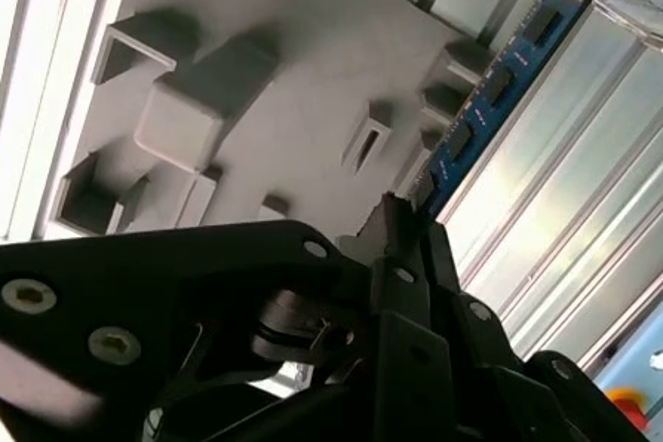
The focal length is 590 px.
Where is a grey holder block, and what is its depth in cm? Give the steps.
Pixel: (160, 36)
Edge pixels: (99, 52), (198, 33)
Size in the image = sqrt((198 - 99)**2 + (52 - 33)**2) = 101 px
Actual size ~ 5.6 cm
Depth = focal length * actual size / size in the image = 590 * 5.6 / 101 = 32.7 cm
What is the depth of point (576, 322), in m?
0.43
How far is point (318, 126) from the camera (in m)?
0.35
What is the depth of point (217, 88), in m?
0.24
